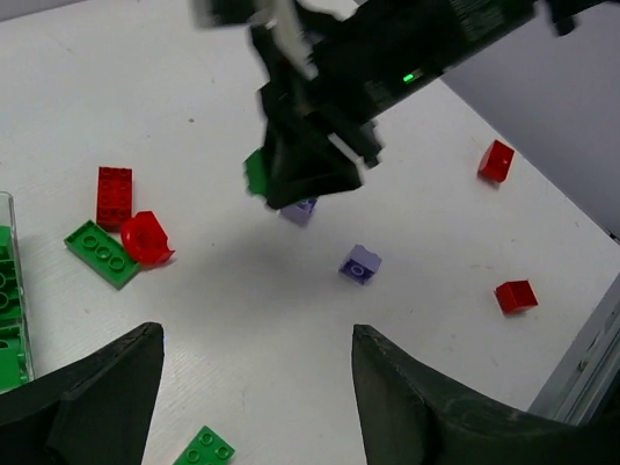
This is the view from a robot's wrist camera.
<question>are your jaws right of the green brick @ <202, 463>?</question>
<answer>yes</answer>
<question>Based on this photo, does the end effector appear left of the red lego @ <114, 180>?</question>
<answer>no</answer>
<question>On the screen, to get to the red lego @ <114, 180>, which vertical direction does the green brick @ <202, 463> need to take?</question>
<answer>up</answer>
